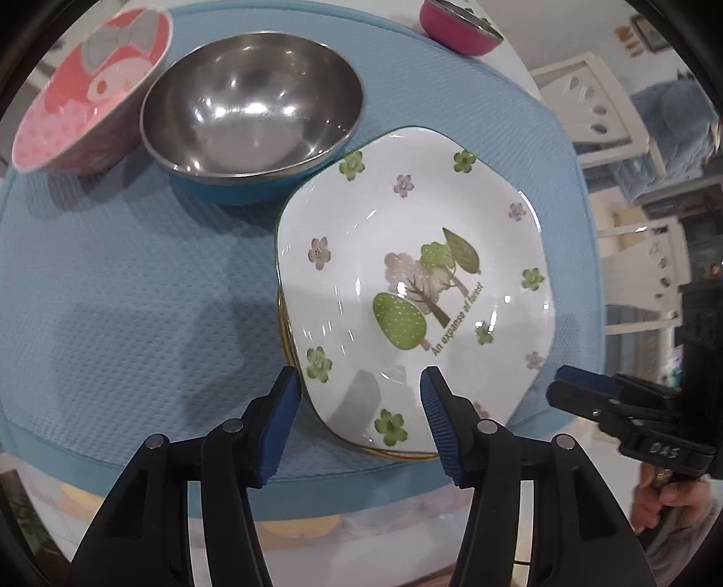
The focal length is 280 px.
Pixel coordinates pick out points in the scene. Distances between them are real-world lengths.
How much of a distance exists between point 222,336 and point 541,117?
19.18 inches

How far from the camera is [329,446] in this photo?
0.528ft

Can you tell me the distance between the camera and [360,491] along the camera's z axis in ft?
0.542

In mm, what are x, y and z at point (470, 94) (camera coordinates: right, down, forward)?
(126, -236, 231)

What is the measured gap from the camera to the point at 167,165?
0.276 ft

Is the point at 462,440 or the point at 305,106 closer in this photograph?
the point at 462,440

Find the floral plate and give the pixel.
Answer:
[416, 289]

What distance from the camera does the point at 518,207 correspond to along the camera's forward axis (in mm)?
159

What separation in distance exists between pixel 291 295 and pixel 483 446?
0.318 ft

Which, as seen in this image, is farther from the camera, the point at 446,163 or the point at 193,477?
the point at 446,163

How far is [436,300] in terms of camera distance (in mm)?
169

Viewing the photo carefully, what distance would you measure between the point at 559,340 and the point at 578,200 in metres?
0.220

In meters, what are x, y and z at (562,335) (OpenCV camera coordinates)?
(0.227, 0.038, 0.249)

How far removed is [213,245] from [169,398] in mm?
96

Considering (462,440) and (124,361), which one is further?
(124,361)

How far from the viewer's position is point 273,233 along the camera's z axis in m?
0.158

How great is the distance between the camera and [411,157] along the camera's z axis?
14.3 centimetres

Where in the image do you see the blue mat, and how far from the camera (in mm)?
(135, 280), 127 mm

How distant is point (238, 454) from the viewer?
0.067m
